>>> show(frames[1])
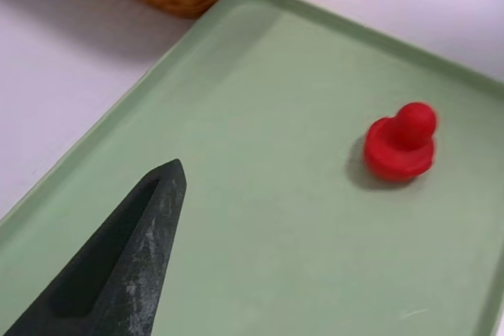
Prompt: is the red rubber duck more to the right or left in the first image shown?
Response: right

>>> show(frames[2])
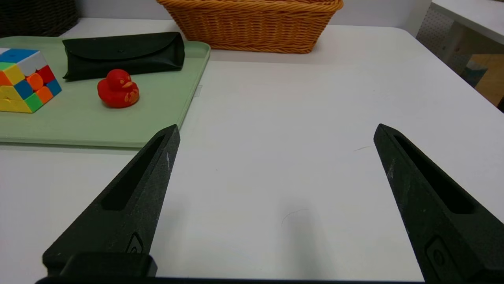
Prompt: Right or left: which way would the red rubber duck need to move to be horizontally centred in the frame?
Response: right

